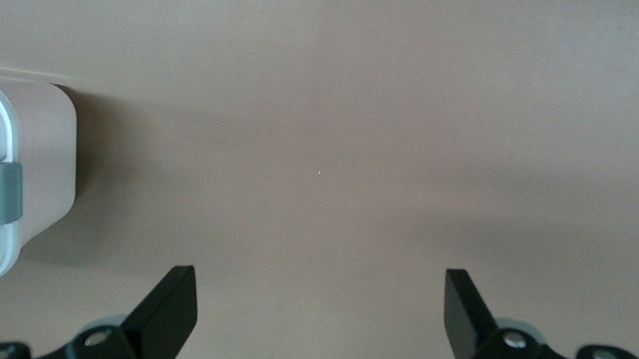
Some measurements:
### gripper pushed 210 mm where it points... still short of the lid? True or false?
true

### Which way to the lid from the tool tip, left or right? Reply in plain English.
Left.

